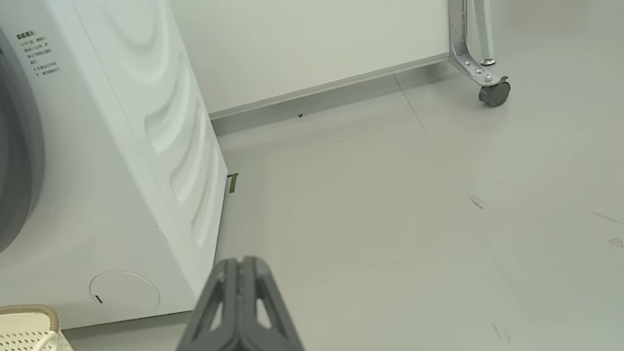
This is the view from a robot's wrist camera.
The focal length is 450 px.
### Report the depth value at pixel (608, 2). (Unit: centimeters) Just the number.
131.3

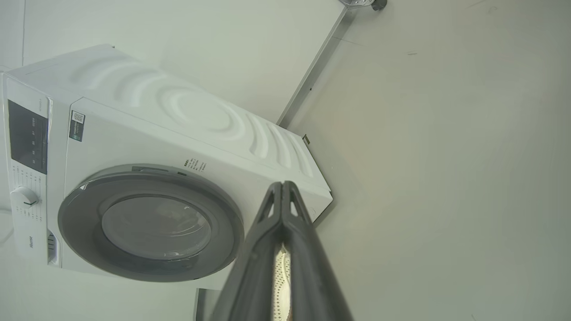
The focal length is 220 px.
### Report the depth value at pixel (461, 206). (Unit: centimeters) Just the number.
39.3

